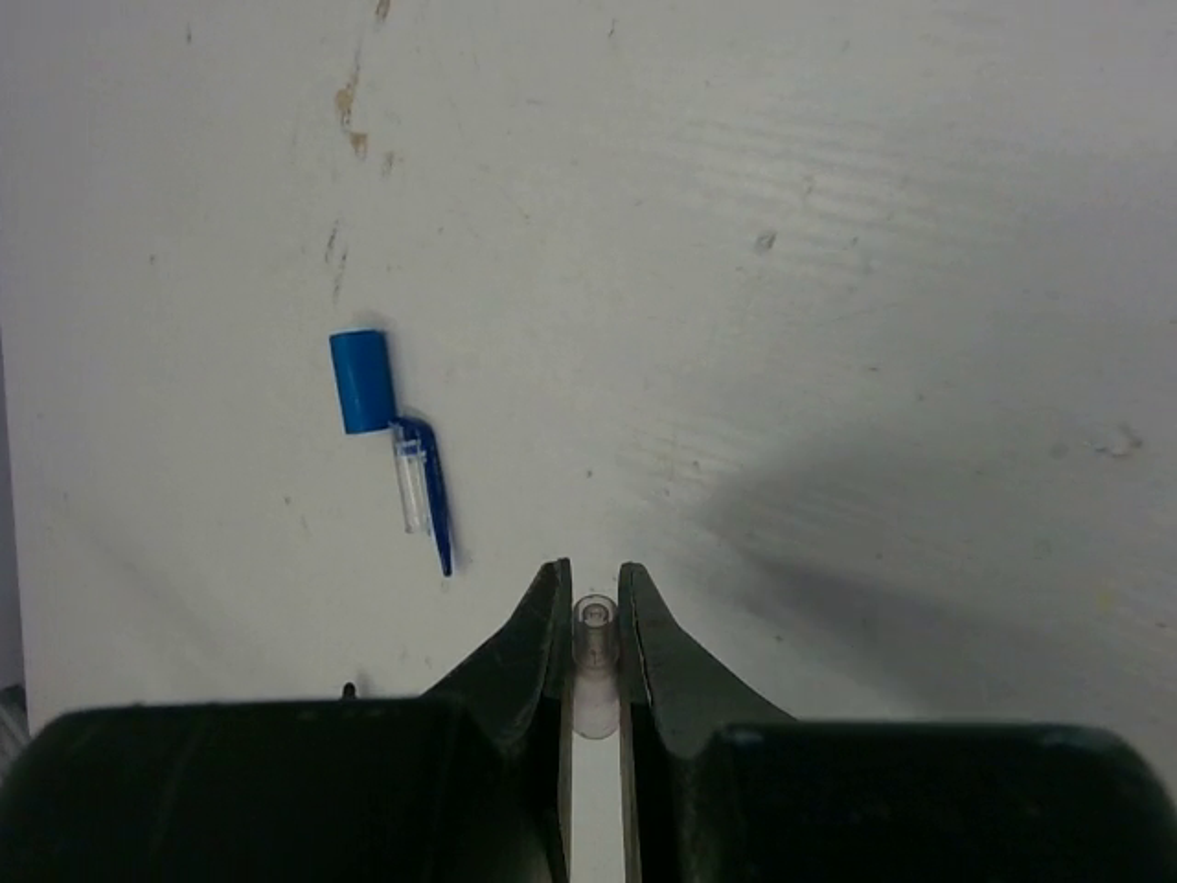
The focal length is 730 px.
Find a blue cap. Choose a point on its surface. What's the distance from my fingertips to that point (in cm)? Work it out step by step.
Where the fingertips would meet: at (596, 540), depth: about 14.9 cm
Blue cap: at (357, 350), depth: about 21.5 cm
Ahead = object depth - fingertip depth = 21.5 - 14.9 = 6.6 cm
Right of the fingertips: about -7.2 cm
Down from the fingertips: about -4.8 cm
Total distance = sqrt(ahead^2 + right^2 + down^2) = sqrt(6.6^2 + (-7.2)^2 + (-4.8)^2) = 10.9 cm
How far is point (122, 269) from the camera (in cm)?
31.5
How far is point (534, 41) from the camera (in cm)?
17.4
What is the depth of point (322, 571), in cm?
26.6
